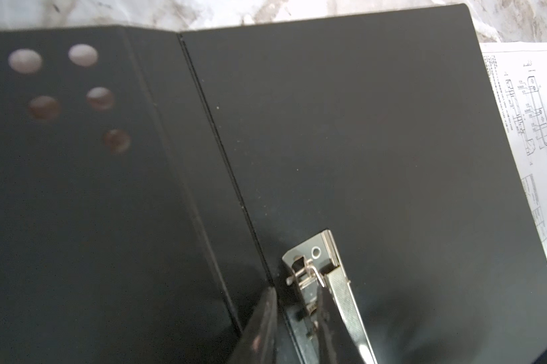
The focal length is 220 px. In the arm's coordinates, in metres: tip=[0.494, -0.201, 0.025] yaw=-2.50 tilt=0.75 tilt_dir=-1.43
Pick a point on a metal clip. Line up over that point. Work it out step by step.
Metal clip: pixel (312, 262)
Going straight down, the gripper lands at: (288, 297)
Error right in the picture ≈ 0.012 m
Error up in the picture ≈ 0.014 m
Picture right, in the arm's axes = (cos(yaw), sin(yaw)) = (cos(-2.50), sin(-2.50)) = (-0.801, -0.598)
Picture up, in the arm's axes = (-sin(yaw), cos(yaw)) = (0.598, -0.801)
Move = error right * picture right + error up * picture up = 0.012 * (-0.801, -0.598) + 0.014 * (0.598, -0.801) = (-0.001, -0.018) m
New position = tip + move = (0.494, -0.201) + (-0.001, -0.018) = (0.493, -0.219) m
Distance to move = sqrt((-0.001)^2 + (-0.018)^2) = 0.018 m
Lined up already (within 0.02 m)? 0.018 < 0.02, so yes
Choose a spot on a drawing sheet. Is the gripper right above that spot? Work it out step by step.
Drawing sheet: pixel (525, 68)
Going straight down, the gripper lands at: (288, 297)
Error right in the picture ≈ 0.273 m
Error up in the picture ≈ 0.178 m
Picture right, in the arm's axes = (cos(yaw), sin(yaw)) = (cos(-2.50), sin(-2.50)) = (-0.801, -0.598)
Picture up, in the arm's axes = (-sin(yaw), cos(yaw)) = (0.598, -0.801)
Move = error right * picture right + error up * picture up = 0.273 * (-0.801, -0.598) + 0.178 * (0.598, -0.801) = (-0.112, -0.306) m
New position = tip + move = (0.494, -0.201) + (-0.112, -0.306) = (0.382, -0.507) m
Distance to move = sqrt((-0.112)^2 + (-0.306)^2) = 0.326 m
Lined up (within 0.02 m)? 0.326 >= 0.02, so no
